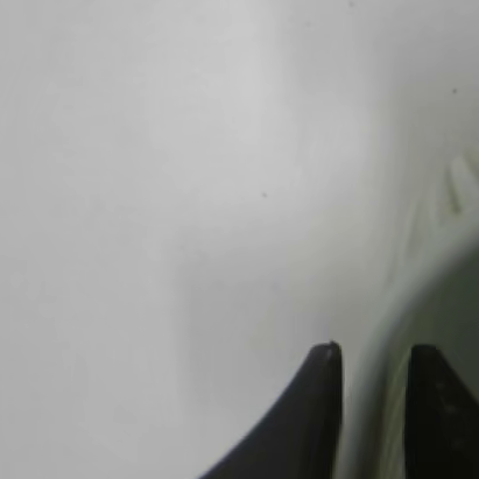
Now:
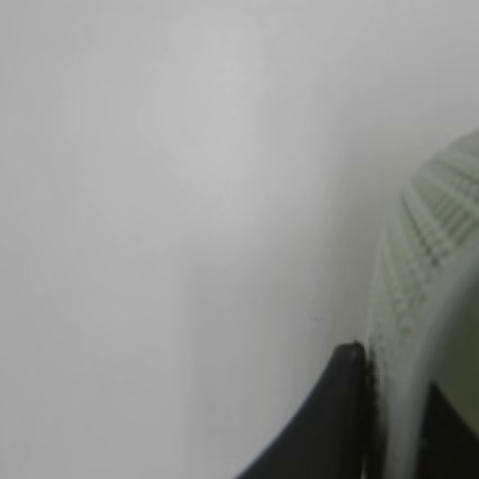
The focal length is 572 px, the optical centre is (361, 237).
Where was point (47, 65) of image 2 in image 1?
out of view
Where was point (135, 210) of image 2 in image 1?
out of view
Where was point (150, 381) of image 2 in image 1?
out of view
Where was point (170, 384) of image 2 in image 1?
out of view
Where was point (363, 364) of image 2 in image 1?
on the gripper
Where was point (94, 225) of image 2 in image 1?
out of view
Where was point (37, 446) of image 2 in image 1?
out of view
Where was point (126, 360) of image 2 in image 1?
out of view
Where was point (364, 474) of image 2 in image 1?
on the gripper
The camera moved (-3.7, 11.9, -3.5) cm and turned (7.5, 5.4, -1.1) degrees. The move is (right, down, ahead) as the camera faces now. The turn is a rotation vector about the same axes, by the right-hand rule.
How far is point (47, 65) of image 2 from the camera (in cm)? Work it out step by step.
Match in image 1: out of view, so can't triangulate
Estimated depth ≈ 15.7 cm
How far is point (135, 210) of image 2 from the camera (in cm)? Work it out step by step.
Match in image 1: out of view, so can't triangulate
Estimated depth ≈ 16.9 cm
